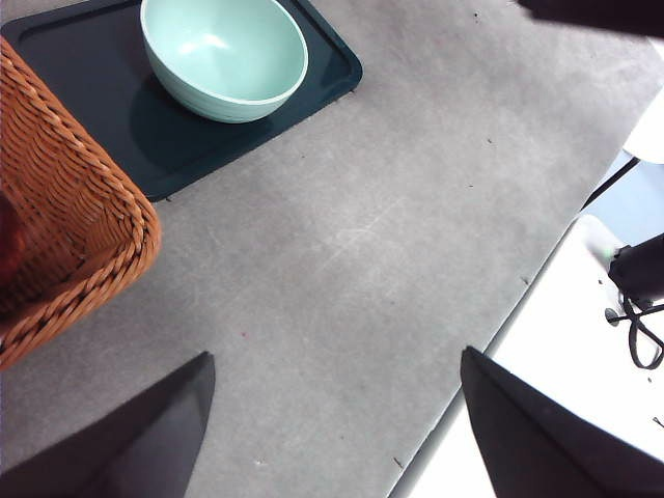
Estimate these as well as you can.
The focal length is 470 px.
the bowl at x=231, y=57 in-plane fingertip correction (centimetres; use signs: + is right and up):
(-9, +8)
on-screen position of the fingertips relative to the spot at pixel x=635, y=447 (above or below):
above
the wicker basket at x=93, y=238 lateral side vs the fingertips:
left
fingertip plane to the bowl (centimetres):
33
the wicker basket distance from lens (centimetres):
28
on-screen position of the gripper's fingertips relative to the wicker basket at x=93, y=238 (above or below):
below
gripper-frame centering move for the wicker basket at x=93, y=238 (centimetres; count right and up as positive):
(-15, -2)
